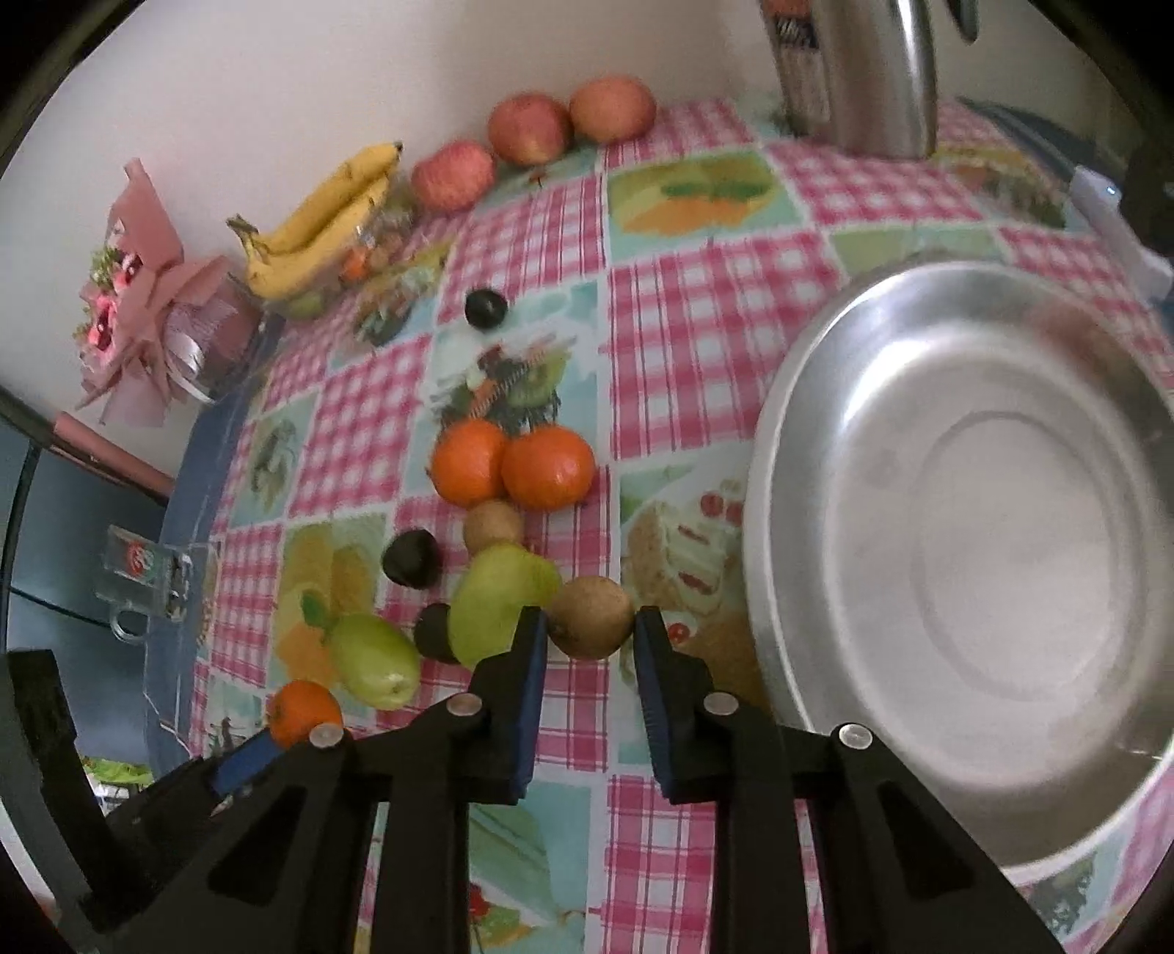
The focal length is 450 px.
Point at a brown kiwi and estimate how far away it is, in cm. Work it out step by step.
Pixel: (593, 614)
Edge pixels: (562, 649), (619, 585)
Apparent span = √((619 − 562)² + (649 − 585)²) = 86 px
Physical span ≈ 2.4 cm
Depth = focal length × physical span ÷ apparent span = 450 × 2.4 ÷ 86 = 12.6 cm
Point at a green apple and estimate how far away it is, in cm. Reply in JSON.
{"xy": [503, 581], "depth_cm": 15.0}
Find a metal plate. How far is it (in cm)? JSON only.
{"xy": [960, 501], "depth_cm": 12.4}
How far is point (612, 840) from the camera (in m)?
0.132
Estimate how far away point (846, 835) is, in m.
0.044
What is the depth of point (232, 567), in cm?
29.9
